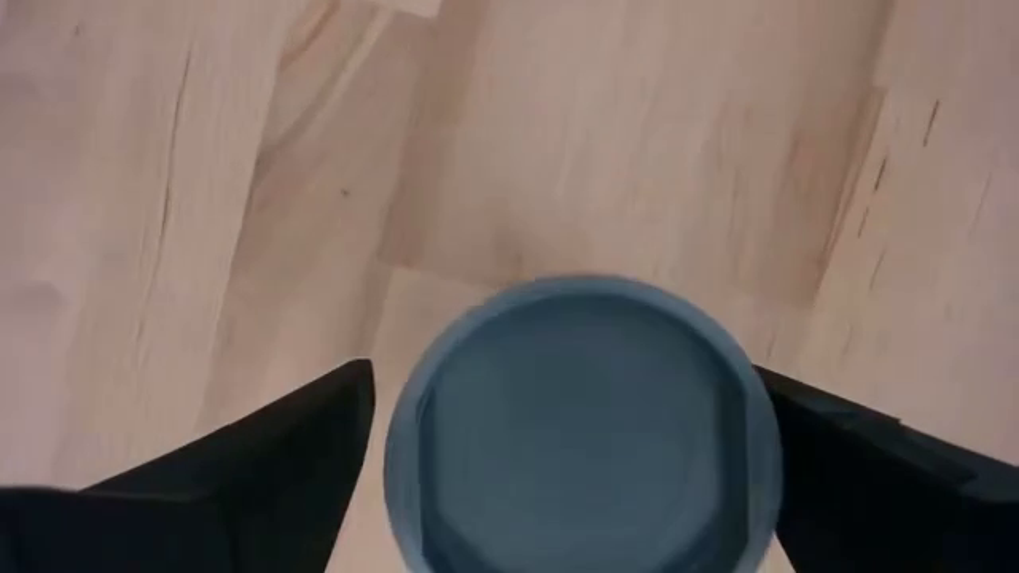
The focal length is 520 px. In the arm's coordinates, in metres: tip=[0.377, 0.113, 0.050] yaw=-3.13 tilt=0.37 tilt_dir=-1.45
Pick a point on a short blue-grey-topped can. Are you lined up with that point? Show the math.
Short blue-grey-topped can: at (585, 451)
Spot straight below the gripper: (553, 376)
Error right in the image: about 0.005 m
Error up in the image: about -0.010 m
Image right, in the arm's axes = (cos(yaw), sin(yaw)) = (cos(-3.13), sin(-3.13)) = (-1.000, -0.012)
Image up, in the arm's axes = (-sin(yaw), cos(yaw)) = (0.012, -1.000)
Move = error right * image right + error up * image up = 0.005 * (-1.000, -0.012) + (-0.010) * (0.012, -1.000) = (-0.005, 0.010) m
Goal = tip + move = (0.377, 0.113) + (-0.005, 0.010) = (0.372, 0.123) m
Length of the move = sqrt((-0.005)^2 + 0.010^2) = 0.011 m
Lined up (within 0.02 m)? 0.011 < 0.02, so yes
